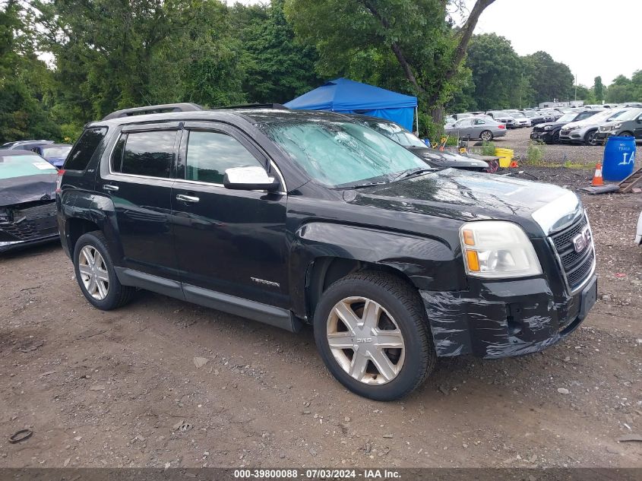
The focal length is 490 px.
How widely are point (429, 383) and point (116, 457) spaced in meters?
2.00

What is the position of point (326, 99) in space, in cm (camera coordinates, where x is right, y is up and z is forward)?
(15, 396, 1384)

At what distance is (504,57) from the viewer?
230 ft

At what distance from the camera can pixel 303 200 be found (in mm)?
3221

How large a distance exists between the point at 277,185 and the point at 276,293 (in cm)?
76

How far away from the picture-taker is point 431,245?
274 centimetres

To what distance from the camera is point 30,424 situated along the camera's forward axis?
3.14m

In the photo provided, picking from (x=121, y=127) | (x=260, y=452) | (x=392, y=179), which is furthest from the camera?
(x=121, y=127)

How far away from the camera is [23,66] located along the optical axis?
24906mm

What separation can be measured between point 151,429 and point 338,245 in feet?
5.29

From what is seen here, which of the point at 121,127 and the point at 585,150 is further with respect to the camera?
the point at 585,150

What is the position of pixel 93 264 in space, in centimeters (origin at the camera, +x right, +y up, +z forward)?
(-228, -24, 491)

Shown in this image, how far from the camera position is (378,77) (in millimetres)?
18625

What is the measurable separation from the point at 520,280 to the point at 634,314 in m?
2.19

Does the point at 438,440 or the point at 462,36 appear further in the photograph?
the point at 462,36

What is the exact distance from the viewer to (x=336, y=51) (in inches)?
695

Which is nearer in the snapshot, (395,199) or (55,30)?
(395,199)

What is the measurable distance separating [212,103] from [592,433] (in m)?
27.5

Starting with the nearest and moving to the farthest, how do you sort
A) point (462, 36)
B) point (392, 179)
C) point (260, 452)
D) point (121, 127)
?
point (260, 452) → point (392, 179) → point (121, 127) → point (462, 36)

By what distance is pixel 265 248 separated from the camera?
3.41 m

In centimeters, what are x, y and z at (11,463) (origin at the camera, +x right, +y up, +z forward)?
(-175, -126, 279)

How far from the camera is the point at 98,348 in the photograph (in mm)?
4160

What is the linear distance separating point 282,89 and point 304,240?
33.0m
